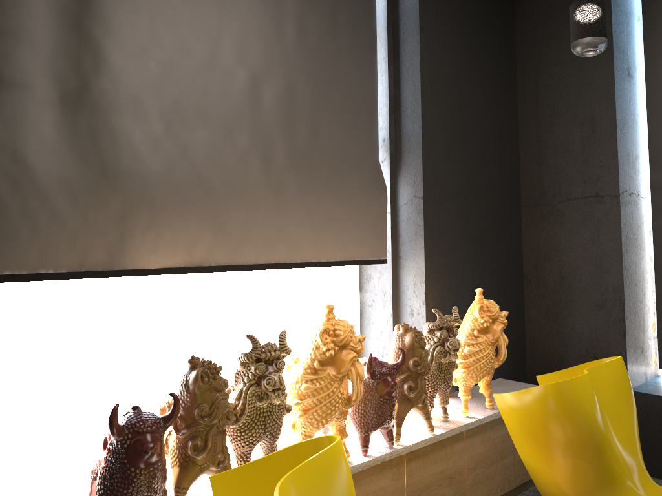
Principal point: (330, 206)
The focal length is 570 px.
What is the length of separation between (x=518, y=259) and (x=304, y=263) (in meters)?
1.78

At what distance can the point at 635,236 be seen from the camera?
3.75m

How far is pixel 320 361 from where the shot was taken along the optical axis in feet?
7.27

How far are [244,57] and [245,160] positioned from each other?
0.52 meters

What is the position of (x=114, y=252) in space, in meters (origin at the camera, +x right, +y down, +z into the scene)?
(-0.90, 0.19, 2.37)

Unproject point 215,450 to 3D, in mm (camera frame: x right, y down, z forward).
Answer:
(-383, 810, 1897)

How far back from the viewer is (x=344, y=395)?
7.41 ft

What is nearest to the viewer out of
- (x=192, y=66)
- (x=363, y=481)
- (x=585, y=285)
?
(x=363, y=481)

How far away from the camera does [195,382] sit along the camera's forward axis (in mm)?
1845

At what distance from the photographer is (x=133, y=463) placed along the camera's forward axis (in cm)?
169

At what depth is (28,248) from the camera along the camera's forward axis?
2147mm

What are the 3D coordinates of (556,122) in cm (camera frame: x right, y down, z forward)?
(156, -58, 394)

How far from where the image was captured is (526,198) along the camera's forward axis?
4.09 meters

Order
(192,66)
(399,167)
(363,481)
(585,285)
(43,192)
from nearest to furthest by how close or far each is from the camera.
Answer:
1. (43,192)
2. (363,481)
3. (192,66)
4. (399,167)
5. (585,285)

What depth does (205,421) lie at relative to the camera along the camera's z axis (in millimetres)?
1861

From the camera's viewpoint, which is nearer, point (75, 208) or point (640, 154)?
point (75, 208)

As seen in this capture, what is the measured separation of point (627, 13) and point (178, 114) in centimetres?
311

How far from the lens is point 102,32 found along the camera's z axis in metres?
2.36

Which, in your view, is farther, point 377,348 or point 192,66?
point 377,348

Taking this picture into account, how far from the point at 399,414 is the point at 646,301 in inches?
86.9

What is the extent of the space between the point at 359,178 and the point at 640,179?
6.53 ft

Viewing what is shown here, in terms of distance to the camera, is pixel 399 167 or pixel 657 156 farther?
pixel 657 156

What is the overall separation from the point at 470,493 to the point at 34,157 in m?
2.55
